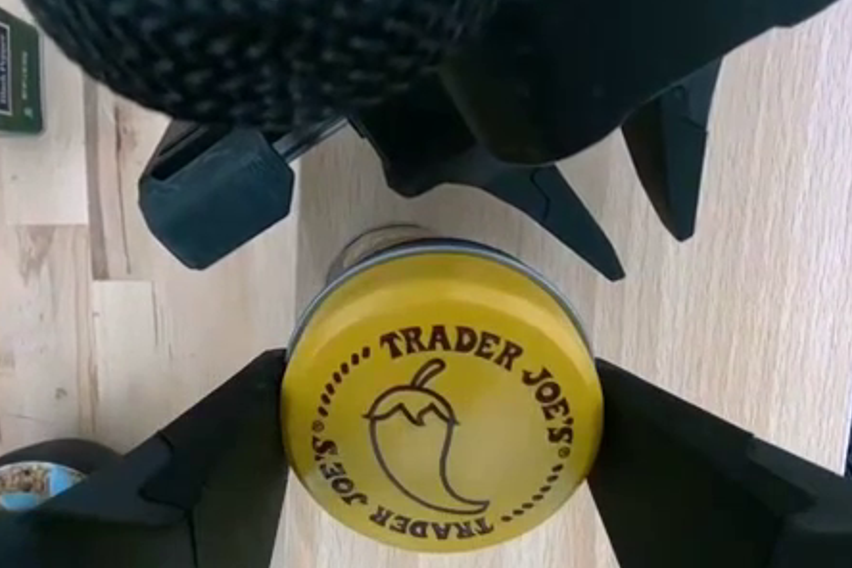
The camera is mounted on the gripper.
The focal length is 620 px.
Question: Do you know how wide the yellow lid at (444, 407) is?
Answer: around 1.8 inches

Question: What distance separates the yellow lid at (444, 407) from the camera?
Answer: around 3.5 inches

